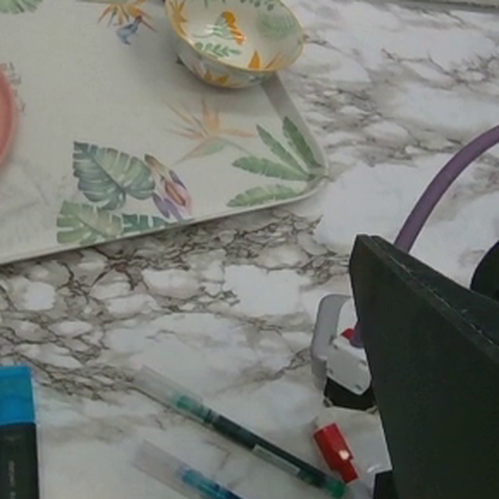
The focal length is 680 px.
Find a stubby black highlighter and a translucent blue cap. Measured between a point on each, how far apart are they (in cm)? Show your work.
Stubby black highlighter: pixel (11, 418), depth ≈ 37.2 cm
Translucent blue cap: pixel (7, 382), depth ≈ 38.3 cm
Gap across the image ≈ 1.7 cm
Depth gap = 38.3 - 37.2 = 1.1 cm
Total distance = √(gap across the image² + depth gap²) = √(1.7² + 1.1²) = 2.0 cm
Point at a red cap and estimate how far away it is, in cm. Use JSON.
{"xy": [329, 439], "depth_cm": 41.3}
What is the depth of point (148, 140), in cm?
53.2
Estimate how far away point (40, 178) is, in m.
0.485
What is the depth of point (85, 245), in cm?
45.5
